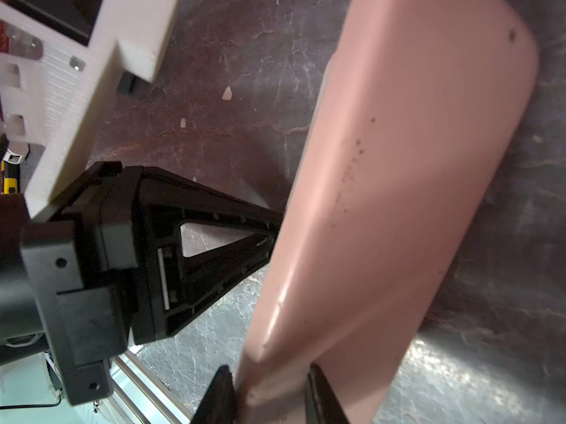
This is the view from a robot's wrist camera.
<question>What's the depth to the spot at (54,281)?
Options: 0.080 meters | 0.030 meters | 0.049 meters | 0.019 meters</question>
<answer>0.080 meters</answer>
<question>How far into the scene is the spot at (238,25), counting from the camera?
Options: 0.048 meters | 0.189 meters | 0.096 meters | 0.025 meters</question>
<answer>0.189 meters</answer>
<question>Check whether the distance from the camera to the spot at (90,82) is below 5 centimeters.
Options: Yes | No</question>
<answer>No</answer>
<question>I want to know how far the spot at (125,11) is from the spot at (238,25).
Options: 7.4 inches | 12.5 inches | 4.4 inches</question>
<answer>4.4 inches</answer>
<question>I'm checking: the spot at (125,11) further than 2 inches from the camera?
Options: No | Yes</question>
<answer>Yes</answer>
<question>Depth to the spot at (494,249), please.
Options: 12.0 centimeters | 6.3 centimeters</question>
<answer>12.0 centimeters</answer>
